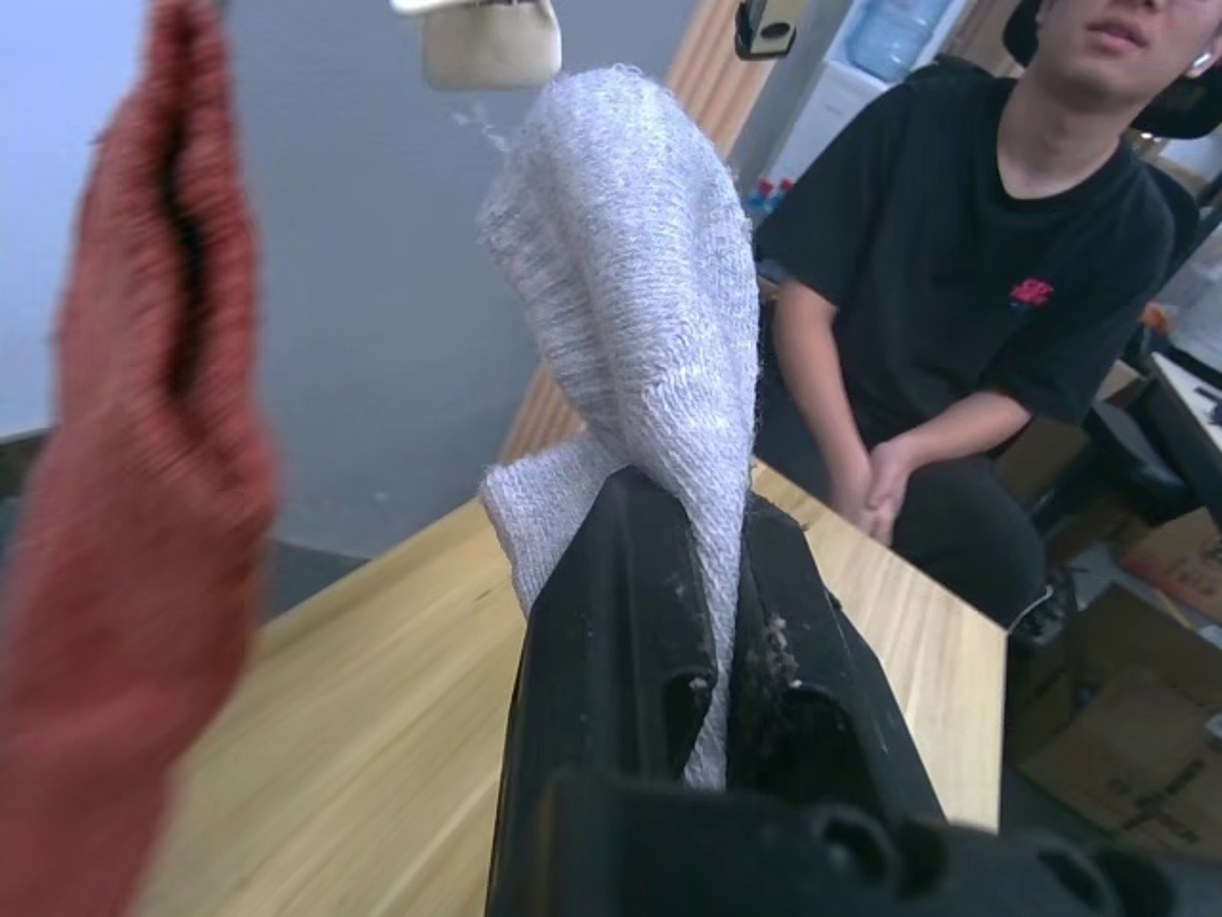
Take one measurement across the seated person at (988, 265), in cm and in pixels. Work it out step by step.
True size ≈ 44.6 cm
Opposite edges: (790, 191), (1137, 321)
Size in pixels = √((1137 - 790)² + (321 - 191)²) = 371 px
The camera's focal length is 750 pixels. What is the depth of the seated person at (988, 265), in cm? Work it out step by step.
Depth = focal length × true size / size in pixels = 750 × 44.6 / 371 = 90.2 cm
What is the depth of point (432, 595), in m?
0.351
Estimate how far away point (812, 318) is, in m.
0.967
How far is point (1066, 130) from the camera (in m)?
0.823
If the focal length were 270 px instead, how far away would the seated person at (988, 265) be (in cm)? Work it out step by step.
Depth = focal length × true size / size in pixels = 270 × 44.6 / 371 = 32.5 cm
